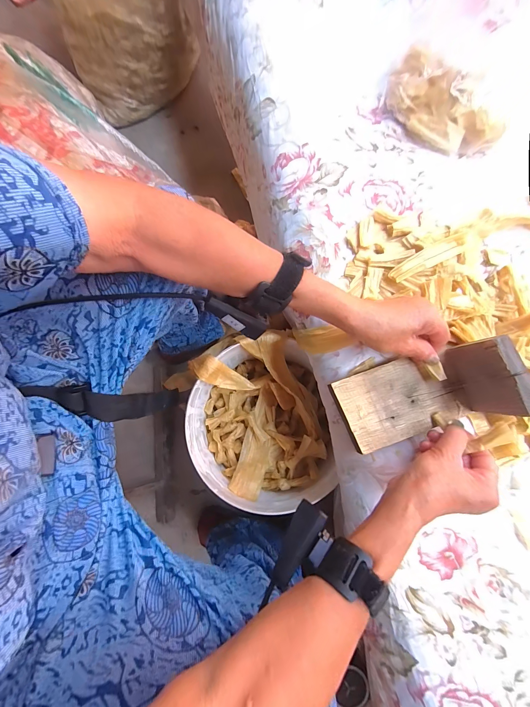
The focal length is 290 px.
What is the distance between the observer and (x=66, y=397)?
30.1 centimetres

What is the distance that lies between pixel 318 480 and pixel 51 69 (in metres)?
0.993

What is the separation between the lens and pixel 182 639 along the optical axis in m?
0.248

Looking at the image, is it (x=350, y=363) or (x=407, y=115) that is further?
(x=407, y=115)

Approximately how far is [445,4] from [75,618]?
80.1cm

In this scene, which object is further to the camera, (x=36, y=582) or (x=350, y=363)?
(x=350, y=363)

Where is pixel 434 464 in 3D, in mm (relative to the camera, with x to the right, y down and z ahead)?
(155, 102, 262)

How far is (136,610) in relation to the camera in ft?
0.855

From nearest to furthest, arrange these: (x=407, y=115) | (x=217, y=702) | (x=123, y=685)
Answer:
(x=217, y=702) → (x=123, y=685) → (x=407, y=115)

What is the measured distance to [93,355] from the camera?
30.1cm

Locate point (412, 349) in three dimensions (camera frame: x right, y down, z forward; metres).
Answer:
(0.148, -0.004, 0.286)

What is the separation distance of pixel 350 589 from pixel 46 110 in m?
0.930

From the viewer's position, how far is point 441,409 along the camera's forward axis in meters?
0.326

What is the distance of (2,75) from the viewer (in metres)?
0.558

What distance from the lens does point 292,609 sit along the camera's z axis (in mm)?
221

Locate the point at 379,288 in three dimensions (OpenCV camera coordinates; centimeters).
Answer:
(14.1, -8.0, 35.1)

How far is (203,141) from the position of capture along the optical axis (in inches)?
31.83

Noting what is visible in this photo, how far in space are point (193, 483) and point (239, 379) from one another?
33.7 cm

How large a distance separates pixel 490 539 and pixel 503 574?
33 mm

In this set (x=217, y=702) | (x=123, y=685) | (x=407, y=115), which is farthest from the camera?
(x=407, y=115)

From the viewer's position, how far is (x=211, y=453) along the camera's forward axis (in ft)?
1.637

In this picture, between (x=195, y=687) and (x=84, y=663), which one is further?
(x=84, y=663)

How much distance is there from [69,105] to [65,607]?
84.7 centimetres
